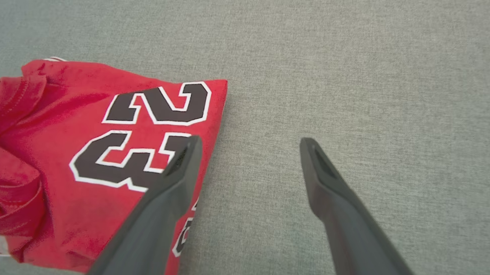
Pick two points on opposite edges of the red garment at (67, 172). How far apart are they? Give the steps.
Real span: about 16.2 cm
Endpoints: (55, 267), (82, 62)
Span in pixels = sqrt((82 - 55)^2 + (267 - 62)^2) = 207 px
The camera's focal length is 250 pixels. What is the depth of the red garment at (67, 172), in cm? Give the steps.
Depth = focal length * real span / span in pixels = 250 * 16.2 / 207 = 19.6 cm
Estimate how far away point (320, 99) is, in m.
0.203
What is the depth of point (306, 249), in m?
0.169
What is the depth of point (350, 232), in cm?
6.7
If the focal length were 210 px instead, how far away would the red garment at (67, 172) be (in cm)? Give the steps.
Depth = focal length * real span / span in pixels = 210 * 16.2 / 207 = 16.4 cm
